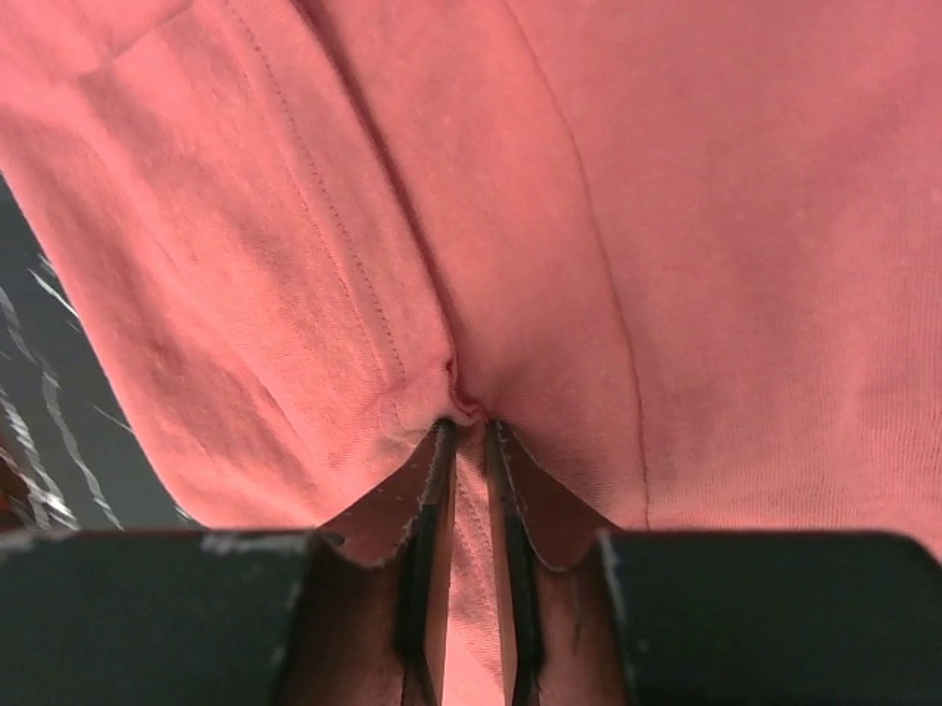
Operator: Forward distance along the gripper's pointing direction, fingertips to the cloth at (x=629, y=228)? I need it in cm. Digits only.
Robot: 1.5
Operator: What's the lateral misalignment of the cloth at (x=629, y=228) relative to the jaws? I need it in cm. Digits only. Use signs: + is left.
Robot: -3.3
